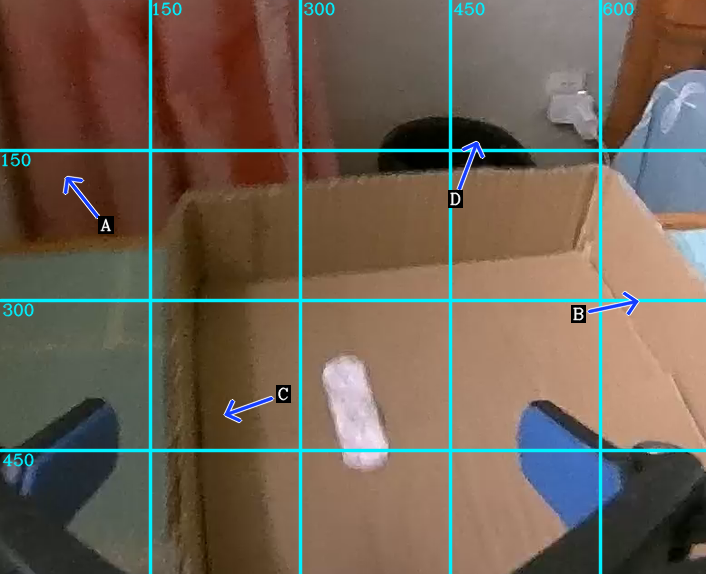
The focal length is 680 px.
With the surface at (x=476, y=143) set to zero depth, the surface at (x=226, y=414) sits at -85.5cm.
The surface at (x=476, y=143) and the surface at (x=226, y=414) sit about 95.2cm from each other.
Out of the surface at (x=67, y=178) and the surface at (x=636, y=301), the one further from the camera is the surface at (x=67, y=178).
